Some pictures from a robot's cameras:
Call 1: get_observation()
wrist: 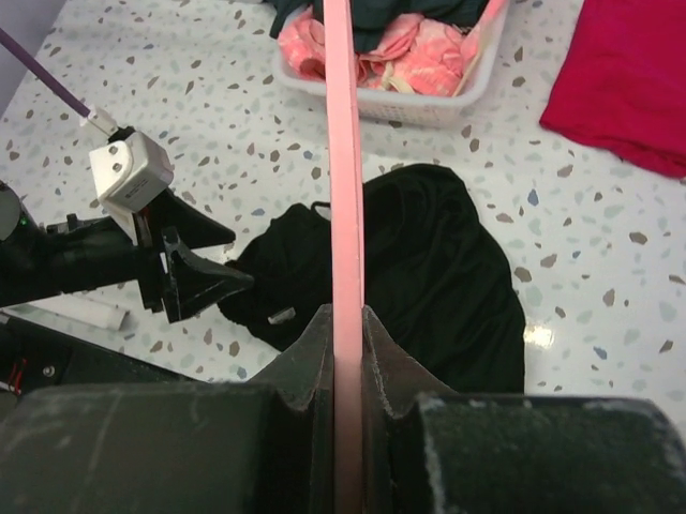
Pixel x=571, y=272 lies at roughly 48.5 cm from the camera.
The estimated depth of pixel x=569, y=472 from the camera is 3.5 cm.
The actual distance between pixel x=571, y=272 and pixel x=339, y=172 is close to 46.0 cm.
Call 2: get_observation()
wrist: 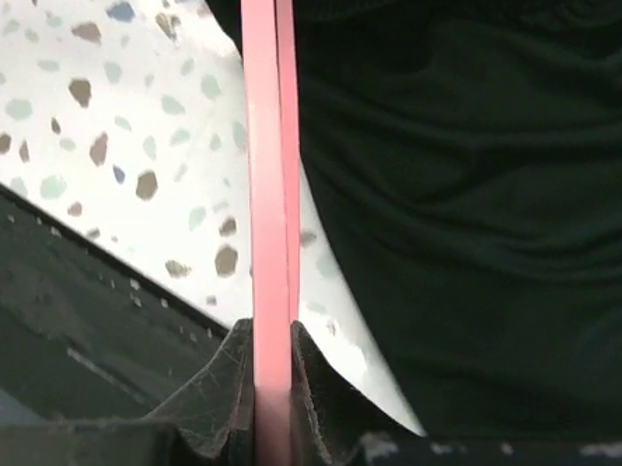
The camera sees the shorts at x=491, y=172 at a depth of 29.9 cm.
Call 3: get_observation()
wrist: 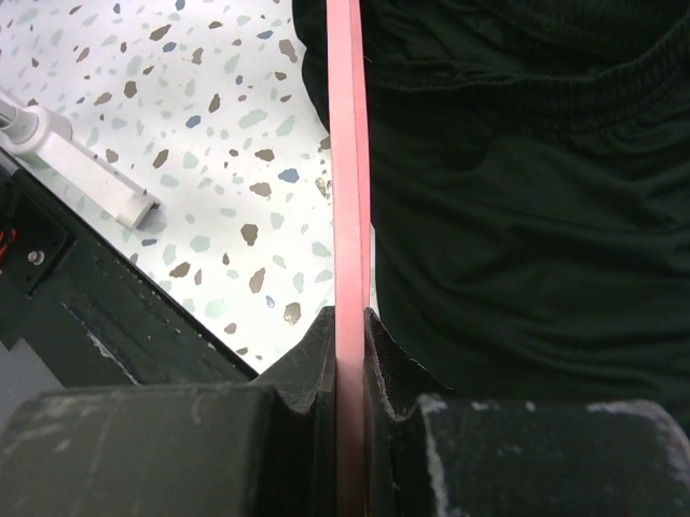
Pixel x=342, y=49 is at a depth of 11.4 cm.
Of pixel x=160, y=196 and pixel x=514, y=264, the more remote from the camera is pixel x=160, y=196.
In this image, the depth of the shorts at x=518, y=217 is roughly 25.3 cm.
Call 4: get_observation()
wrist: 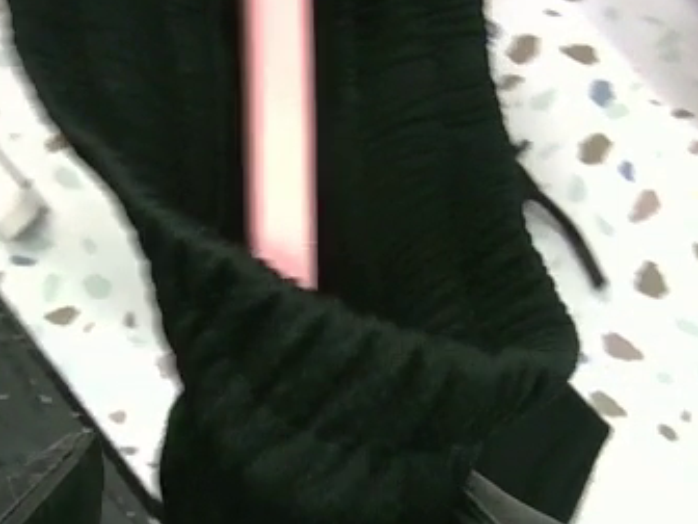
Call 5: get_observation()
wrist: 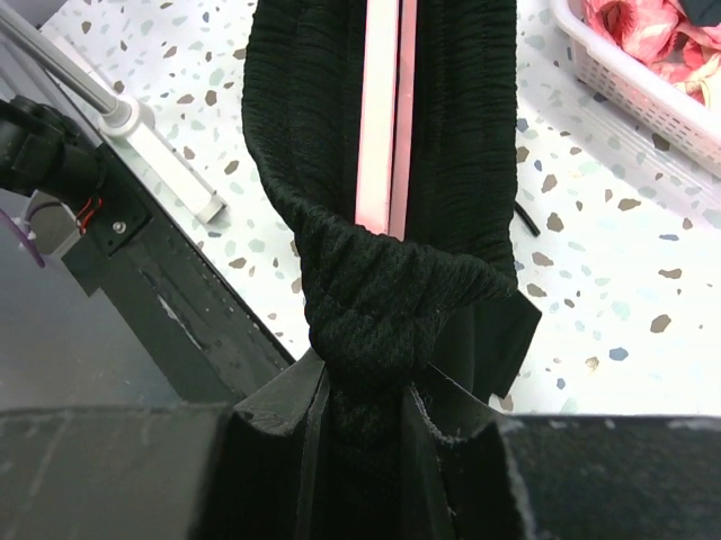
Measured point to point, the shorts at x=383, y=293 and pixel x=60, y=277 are 56.7 cm apart.
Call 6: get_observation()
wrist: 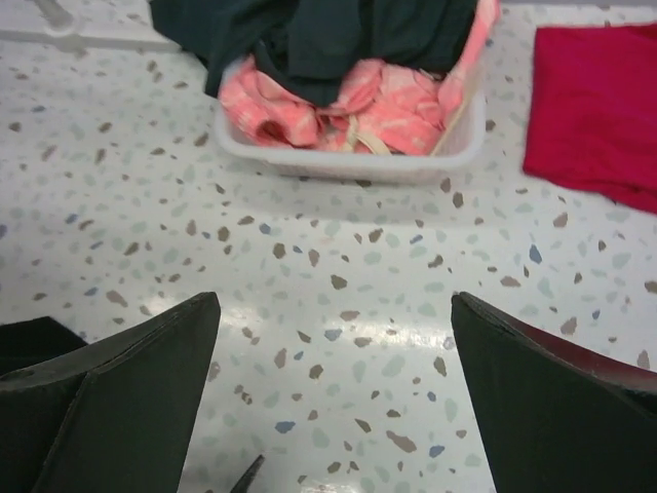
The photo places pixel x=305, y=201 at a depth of 48.2 cm.
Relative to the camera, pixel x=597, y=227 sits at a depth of 44.8 cm.
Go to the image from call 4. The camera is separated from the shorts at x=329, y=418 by 8.7 cm.
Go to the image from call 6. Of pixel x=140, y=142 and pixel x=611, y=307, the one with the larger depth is pixel x=140, y=142.
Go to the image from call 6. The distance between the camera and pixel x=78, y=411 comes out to 7.2 cm.
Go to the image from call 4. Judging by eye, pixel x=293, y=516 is 8.9 cm from the camera.
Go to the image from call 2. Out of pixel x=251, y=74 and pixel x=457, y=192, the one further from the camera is pixel x=457, y=192.
